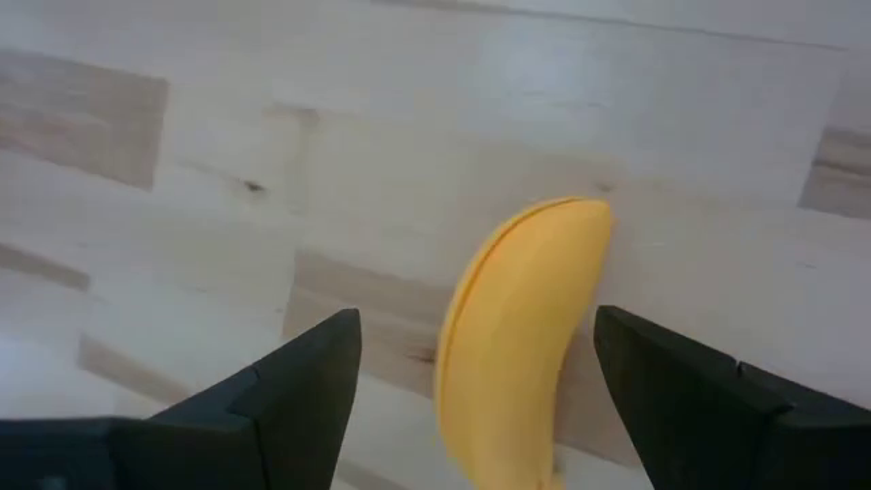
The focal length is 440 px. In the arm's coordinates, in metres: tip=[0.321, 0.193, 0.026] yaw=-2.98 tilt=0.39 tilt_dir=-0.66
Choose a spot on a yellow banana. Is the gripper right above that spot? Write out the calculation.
Yellow banana: at (524, 339)
Where the gripper would land: (484, 314)
Gap right in the image ≈ 0.010 m
Gap up in the image ≈ -0.008 m
Image right, in the arm's axes = (cos(yaw), sin(yaw)) = (cos(-2.98), sin(-2.98)) = (-0.987, -0.161)
Image up, in the arm's axes = (-sin(yaw), cos(yaw)) = (0.161, -0.987)
Move = gap right × image right + gap up × image up = 0.010 × (-0.987, -0.161) + (-0.008) × (0.161, -0.987) = (-0.011, 0.006) m
New position = tip + move = (0.321, 0.193) + (-0.011, 0.006) = (0.310, 0.199) m
Length of the move = √((-0.011)² + 0.006²) = 0.013 m
Lined up (within 0.02 m)? 0.013 < 0.02, so yes
